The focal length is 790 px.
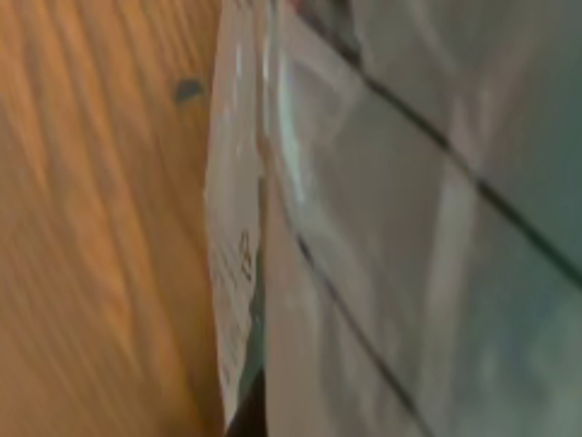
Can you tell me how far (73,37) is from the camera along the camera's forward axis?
1.078 feet

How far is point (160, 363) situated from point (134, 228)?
0.234 feet

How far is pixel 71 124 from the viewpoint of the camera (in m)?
0.34

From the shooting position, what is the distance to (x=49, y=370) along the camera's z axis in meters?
0.36

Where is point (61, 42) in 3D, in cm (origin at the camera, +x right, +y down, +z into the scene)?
(-9.6, -7.5, 32.6)

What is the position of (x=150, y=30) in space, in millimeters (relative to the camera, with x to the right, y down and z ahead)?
(-63, -85, 348)

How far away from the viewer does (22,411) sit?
1.175 feet

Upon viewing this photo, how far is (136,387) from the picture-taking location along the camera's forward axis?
0.39 m

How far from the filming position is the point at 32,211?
0.34 metres

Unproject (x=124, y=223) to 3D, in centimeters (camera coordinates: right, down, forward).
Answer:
(-7.6, 0.2, 36.3)

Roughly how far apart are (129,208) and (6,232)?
0.181 feet

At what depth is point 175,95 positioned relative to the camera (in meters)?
0.36

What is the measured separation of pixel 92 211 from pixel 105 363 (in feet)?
0.24

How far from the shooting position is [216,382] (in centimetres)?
41.6

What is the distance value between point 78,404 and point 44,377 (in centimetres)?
2.3

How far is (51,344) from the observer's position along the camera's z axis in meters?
0.36
